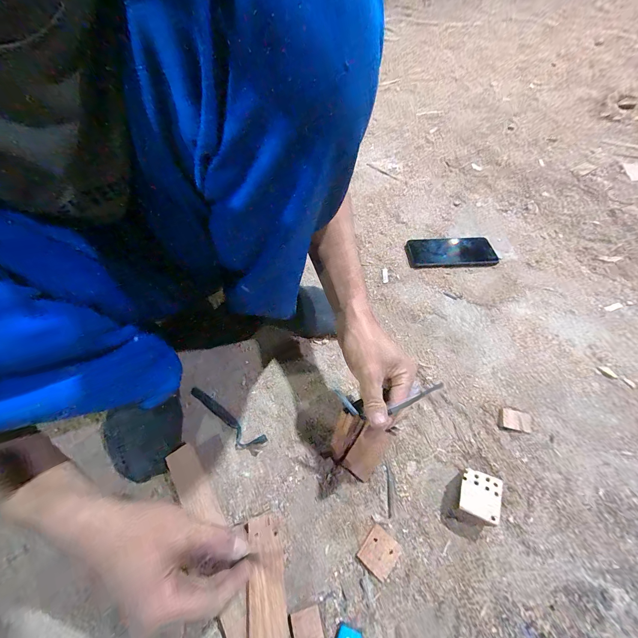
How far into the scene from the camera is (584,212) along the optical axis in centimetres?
74.4

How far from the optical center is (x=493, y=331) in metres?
0.489

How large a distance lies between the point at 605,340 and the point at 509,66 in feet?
7.124

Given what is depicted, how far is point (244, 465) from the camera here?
0.387 metres

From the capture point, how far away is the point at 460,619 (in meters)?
0.291

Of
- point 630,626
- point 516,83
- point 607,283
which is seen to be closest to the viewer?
point 630,626

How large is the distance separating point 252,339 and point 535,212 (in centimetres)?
79.0

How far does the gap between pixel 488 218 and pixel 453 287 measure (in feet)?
0.951

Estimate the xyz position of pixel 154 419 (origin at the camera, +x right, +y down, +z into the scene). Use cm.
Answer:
(-23.9, 14.7, 41.8)

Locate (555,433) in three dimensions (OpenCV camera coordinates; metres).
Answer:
(0.319, 0.154, 0.386)

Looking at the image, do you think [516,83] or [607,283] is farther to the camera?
[516,83]

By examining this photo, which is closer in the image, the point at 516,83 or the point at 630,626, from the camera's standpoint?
the point at 630,626

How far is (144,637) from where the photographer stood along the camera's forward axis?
0.978ft

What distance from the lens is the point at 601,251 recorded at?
653mm

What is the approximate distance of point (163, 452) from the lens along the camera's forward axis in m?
0.395

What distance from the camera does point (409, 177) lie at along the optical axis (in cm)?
81.9

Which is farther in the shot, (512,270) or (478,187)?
(478,187)

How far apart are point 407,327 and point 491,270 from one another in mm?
236

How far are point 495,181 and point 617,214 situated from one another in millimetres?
304

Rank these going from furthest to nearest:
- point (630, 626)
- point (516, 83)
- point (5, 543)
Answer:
point (516, 83)
point (5, 543)
point (630, 626)

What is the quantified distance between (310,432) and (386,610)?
19.6 cm

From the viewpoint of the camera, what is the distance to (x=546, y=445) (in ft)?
1.235

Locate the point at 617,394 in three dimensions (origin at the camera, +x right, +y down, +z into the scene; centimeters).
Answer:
(43.4, 11.1, 41.7)
